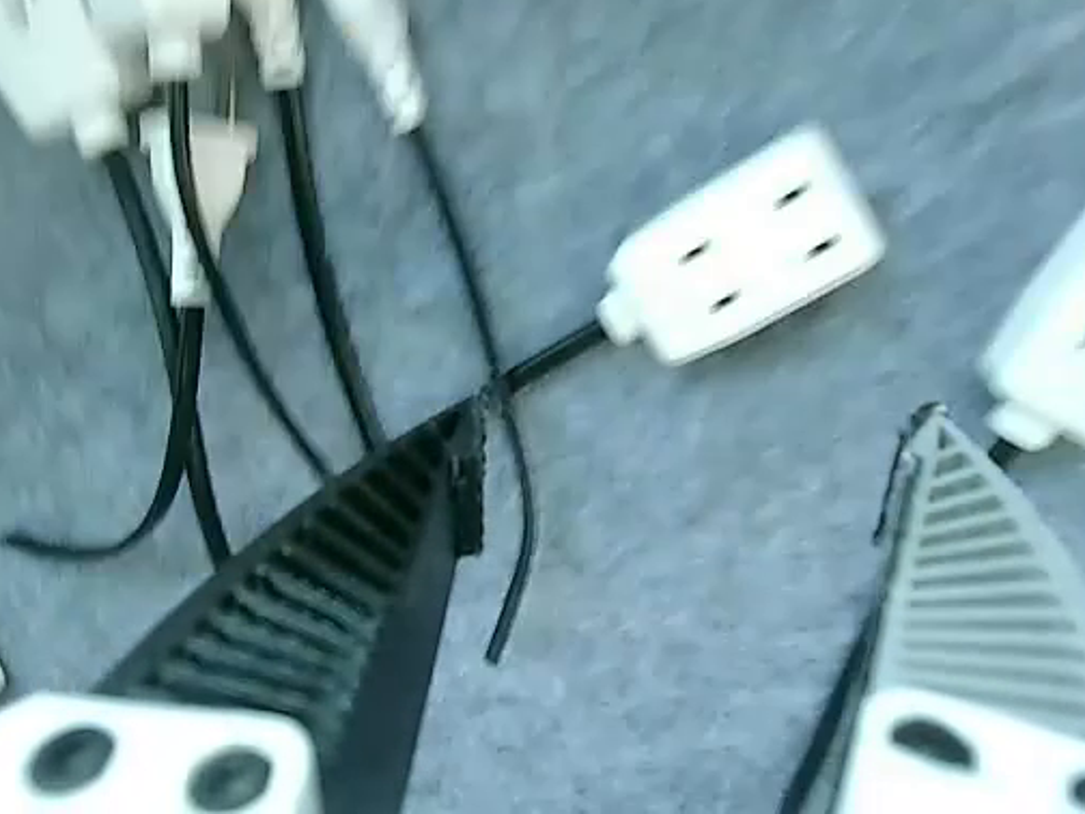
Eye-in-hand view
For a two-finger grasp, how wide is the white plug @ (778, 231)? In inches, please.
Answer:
approximately 1.3 in
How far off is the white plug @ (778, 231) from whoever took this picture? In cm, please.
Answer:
approximately 20.7 cm
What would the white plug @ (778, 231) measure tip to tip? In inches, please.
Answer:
approximately 2.4 in
